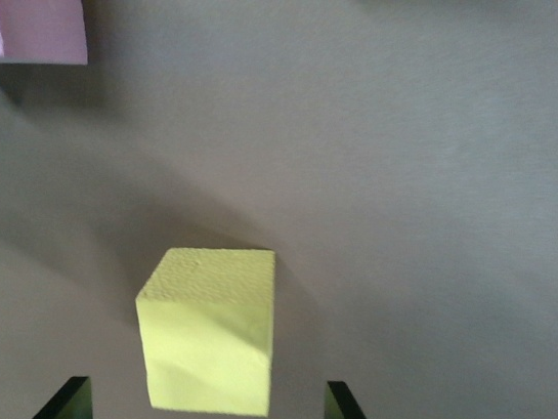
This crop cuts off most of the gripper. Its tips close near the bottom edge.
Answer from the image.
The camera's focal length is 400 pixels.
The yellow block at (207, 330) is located 3 cm from the end effector's fingertips.
